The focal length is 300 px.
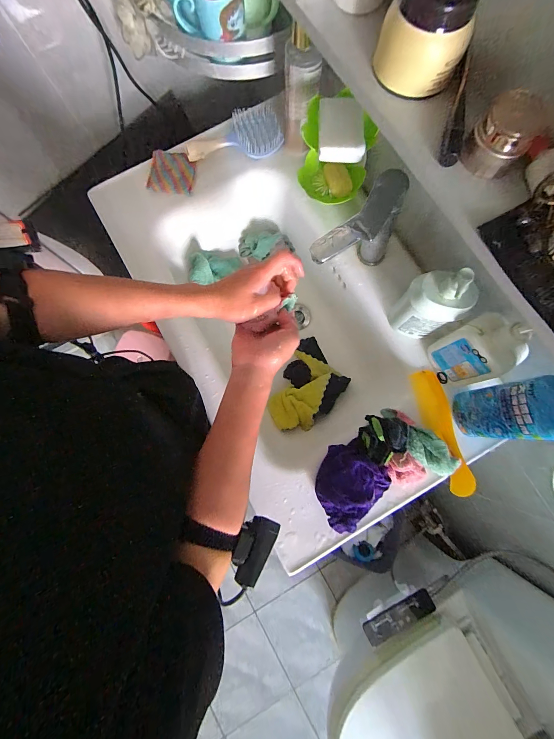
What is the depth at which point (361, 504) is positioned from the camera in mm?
436

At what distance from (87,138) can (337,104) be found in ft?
1.992

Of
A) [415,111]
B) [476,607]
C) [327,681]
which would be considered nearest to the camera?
[415,111]

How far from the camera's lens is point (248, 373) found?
383 mm

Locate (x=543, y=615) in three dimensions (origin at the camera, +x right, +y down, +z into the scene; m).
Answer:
(0.587, 0.543, 0.661)

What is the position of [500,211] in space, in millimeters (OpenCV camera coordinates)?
(210, -148, 282)

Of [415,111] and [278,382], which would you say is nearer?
[415,111]

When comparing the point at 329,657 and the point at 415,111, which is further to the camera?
the point at 329,657

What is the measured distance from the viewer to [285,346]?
0.389m

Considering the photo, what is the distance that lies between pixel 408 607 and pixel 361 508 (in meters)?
0.575

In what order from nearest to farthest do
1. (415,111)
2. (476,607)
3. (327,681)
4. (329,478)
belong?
(415,111)
(329,478)
(476,607)
(327,681)

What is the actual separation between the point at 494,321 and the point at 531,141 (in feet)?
0.680

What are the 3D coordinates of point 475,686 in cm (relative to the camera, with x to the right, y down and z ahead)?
(60.5, 96.6, 91.5)

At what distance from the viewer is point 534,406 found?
34.8 cm

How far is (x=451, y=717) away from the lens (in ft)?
2.853

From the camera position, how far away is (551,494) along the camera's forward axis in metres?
0.537

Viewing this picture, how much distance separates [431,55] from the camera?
27.2cm

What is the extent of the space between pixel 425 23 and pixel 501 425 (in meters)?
0.434

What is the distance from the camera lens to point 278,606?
1.182 m

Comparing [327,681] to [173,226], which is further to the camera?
[327,681]

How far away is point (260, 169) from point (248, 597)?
1.408 metres

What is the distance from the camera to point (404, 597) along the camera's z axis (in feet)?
2.586

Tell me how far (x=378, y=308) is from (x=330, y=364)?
0.146 meters
